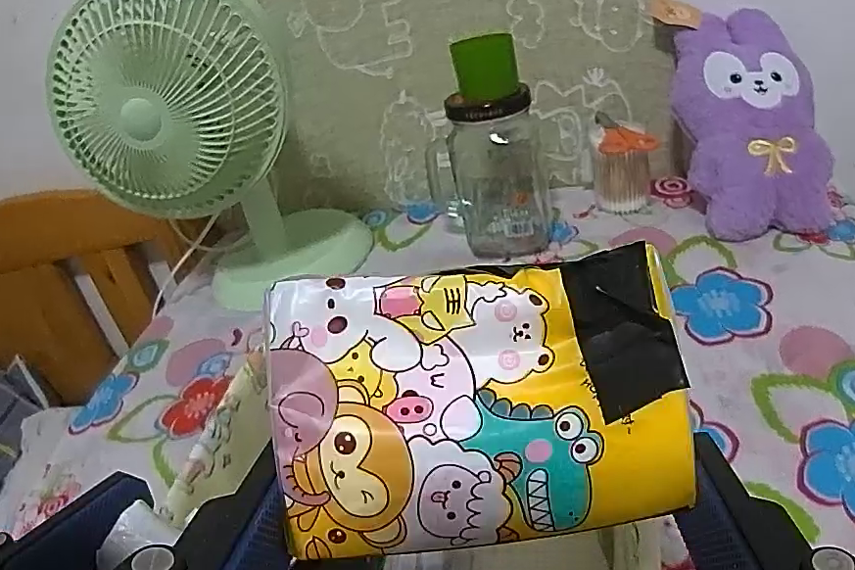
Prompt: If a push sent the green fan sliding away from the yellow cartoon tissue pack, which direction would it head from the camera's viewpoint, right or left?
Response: left

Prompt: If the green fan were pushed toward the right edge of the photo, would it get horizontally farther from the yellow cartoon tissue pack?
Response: no

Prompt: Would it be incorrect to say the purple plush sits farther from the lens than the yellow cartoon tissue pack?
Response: no

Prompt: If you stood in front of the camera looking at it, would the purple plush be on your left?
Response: yes

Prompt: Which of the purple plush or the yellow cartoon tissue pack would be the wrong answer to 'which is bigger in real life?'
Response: the yellow cartoon tissue pack

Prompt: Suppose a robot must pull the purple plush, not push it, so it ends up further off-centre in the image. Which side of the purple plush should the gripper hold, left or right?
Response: right

